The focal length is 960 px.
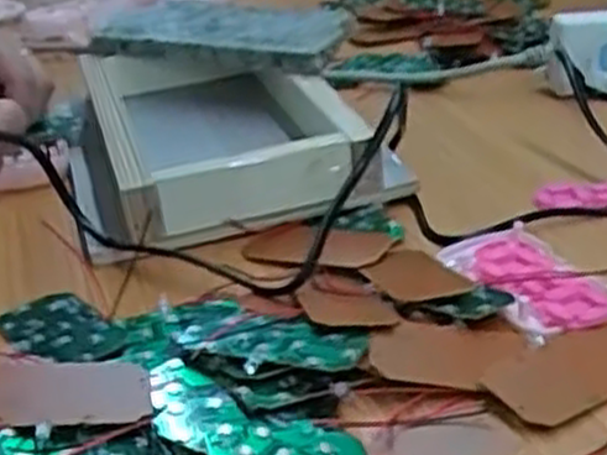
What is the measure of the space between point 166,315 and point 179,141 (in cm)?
33.4

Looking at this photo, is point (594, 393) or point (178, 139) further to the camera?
point (178, 139)

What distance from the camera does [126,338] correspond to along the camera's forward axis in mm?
426

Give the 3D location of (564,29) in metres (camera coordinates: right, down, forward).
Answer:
(0.180, -0.137, 0.659)

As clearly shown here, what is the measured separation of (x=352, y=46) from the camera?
814 millimetres

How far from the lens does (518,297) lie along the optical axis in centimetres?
42.3

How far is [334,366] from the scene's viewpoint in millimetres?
377

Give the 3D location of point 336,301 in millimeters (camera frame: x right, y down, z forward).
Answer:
(15, 33, 428)

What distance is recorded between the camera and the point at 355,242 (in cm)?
49.4

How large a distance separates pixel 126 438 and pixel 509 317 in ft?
0.561

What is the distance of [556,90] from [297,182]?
274 mm

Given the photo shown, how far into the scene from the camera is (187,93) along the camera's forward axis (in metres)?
0.719

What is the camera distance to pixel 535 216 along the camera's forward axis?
506 mm

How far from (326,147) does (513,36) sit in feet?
1.092

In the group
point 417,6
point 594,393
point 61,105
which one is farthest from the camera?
point 417,6

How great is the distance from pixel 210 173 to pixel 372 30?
0.399 meters

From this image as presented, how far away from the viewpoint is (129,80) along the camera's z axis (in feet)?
2.362

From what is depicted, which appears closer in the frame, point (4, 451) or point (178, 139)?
point (4, 451)

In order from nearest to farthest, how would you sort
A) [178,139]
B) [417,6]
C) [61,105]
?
[61,105]
[178,139]
[417,6]

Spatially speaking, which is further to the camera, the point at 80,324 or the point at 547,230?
the point at 547,230

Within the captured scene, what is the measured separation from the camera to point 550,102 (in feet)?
2.275

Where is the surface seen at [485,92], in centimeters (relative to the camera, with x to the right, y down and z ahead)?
(13.5, -10.1, 71.2)

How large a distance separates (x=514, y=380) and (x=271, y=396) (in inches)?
3.78
